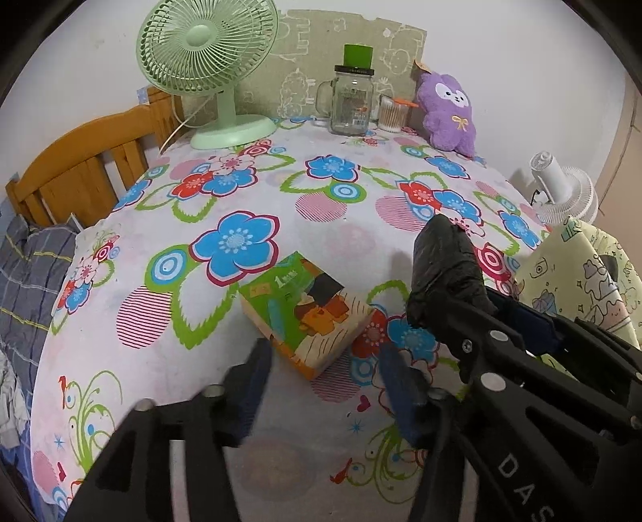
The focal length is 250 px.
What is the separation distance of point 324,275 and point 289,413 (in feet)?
0.292

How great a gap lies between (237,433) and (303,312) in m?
0.088

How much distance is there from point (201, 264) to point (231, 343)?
8.3 cm

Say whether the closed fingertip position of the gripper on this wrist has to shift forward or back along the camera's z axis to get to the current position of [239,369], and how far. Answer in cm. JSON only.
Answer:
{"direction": "back", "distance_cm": 4.3}

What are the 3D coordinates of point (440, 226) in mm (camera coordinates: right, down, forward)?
(69, -32, 133)

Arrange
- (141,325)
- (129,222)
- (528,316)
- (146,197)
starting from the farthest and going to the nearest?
(146,197)
(129,222)
(141,325)
(528,316)

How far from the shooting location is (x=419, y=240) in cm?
14.8

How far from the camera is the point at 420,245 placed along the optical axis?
0.143 m

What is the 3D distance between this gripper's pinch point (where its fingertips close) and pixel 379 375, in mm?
47

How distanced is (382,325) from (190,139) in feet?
1.684

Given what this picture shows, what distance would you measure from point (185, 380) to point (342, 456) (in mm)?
108

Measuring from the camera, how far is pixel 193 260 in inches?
7.75

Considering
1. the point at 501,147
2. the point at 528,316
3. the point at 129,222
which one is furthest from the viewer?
the point at 501,147

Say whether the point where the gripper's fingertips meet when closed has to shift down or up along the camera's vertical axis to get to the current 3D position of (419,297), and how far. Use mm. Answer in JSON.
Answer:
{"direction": "up", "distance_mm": 26}

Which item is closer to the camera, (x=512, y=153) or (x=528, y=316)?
(x=528, y=316)

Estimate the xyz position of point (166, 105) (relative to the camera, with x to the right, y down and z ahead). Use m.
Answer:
(-0.353, -0.394, 0.365)

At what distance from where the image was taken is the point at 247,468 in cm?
10.5

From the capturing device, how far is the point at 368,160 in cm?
34.1

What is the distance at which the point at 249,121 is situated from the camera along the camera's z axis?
0.397 m

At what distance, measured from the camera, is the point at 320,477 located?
0.106 meters

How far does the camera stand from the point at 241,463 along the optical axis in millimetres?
106

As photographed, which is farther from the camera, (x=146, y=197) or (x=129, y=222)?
(x=146, y=197)

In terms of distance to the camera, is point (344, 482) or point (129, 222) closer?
point (344, 482)

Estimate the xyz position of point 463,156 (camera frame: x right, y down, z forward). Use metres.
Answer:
(0.308, -0.274, 0.432)

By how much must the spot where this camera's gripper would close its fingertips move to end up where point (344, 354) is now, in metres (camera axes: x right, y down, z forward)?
(0.013, 0.013, 0.024)

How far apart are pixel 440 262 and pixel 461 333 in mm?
46

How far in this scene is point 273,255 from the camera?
0.205 m
